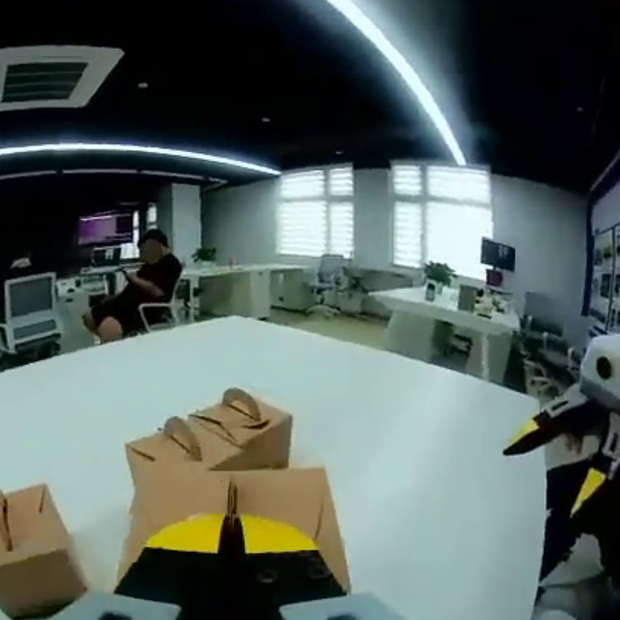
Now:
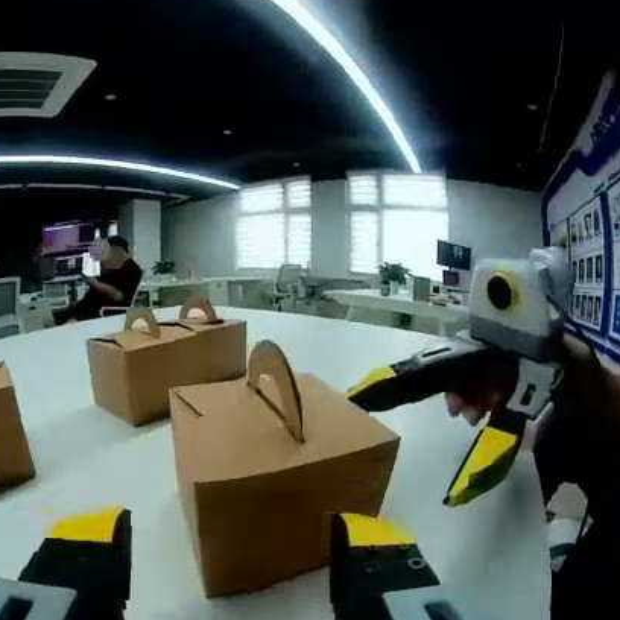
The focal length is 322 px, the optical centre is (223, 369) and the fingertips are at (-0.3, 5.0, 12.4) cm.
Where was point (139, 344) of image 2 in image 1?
[179, 466]
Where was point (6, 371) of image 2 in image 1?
[51, 508]
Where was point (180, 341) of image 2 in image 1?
[223, 462]
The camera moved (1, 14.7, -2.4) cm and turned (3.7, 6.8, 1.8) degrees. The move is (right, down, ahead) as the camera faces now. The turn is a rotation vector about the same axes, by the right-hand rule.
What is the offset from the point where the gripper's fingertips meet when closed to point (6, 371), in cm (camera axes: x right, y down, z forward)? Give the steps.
Match in image 1: (51, 508)
Lens distortion: too large to triangulate
Estimated depth ≈ 22.9 cm
Right of the camera ≈ -18.5 cm
Down from the camera ≈ 0.2 cm
Offset = (right, down, depth) - fingertips = (-18.5, 0.2, 22.9) - (-0.3, 5.0, 12.4) = (-18.2, -4.8, 10.5) cm
Is that point where the fingertips would close? no
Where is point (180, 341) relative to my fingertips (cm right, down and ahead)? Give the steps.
Match in image 1: (223, 462)
Lens distortion: small
Corrected for the turn = (223, 462) rotated by (-3.7, -6.8, -1.8) degrees = (188, 486)
Disparity in y = 486 - 341 = 145 px
Pixels from centre = 486 - 369 = 117 px
Depth = (focal length * move down - pixels from centre * move ahead) / disparity = (322 * 14.7 - 117 * (-2.4)) / 145 = (4733.4 - (-280.8)) / 145 = 5014.2 / 145 = 34.6 cm
Right of the camera = (x - centre x) * depth / focal length = (180 - 223) * 34.6 / 322 = -4.6 cm
Down from the camera = (y - centre y) * depth / focal length = (341 - 369) * 34.6 / 322 = -3.0 cm
Offset = (right, down, depth) - fingertips = (-4.6, -3.0, 34.6) - (-0.3, 5.0, 12.4) = (-4.3, -8.0, 22.2) cm
Is that point where the fingertips would close? no
